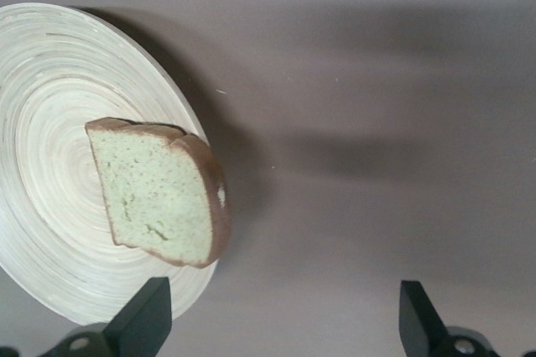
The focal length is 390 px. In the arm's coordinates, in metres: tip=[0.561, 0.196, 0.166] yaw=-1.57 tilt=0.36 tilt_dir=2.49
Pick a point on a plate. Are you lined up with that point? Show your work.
Plate: at (66, 70)
Spot straight below the gripper: (345, 140)
Error right in the image ≈ -0.241 m
Error up in the image ≈ 0.052 m
Image right, in the arm's axes = (cos(yaw), sin(yaw)) = (cos(-1.57), sin(-1.57)) = (0.001, -1.000)
Image up, in the arm's axes = (-sin(yaw), cos(yaw)) = (1.000, 0.001)
Move = error right * image right + error up * image up = -0.241 * (0.001, -1.000) + 0.052 * (1.000, 0.001) = (0.052, 0.241) m
New position = tip + move = (0.561, 0.196) + (0.052, 0.241) = (0.613, 0.437) m
Length of the move = sqrt(0.052^2 + 0.241^2) = 0.247 m
Lined up (within 0.02 m)? 0.247 >= 0.02, so no
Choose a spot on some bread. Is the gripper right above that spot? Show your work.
Bread: at (161, 173)
Spot straight below the gripper: (345, 140)
Error right in the image ≈ -0.138 m
Error up in the image ≈ -0.018 m
Image right, in the arm's axes = (cos(yaw), sin(yaw)) = (cos(-1.57), sin(-1.57)) = (0.001, -1.000)
Image up, in the arm's axes = (-sin(yaw), cos(yaw)) = (1.000, 0.001)
Move = error right * image right + error up * image up = -0.138 * (0.001, -1.000) + (-0.018) * (1.000, 0.001) = (-0.018, 0.138) m
New position = tip + move = (0.561, 0.196) + (-0.018, 0.138) = (0.543, 0.334) m
Length of the move = sqrt((-0.018)^2 + 0.138^2) = 0.139 m
Lined up (within 0.02 m)? 0.139 >= 0.02, so no
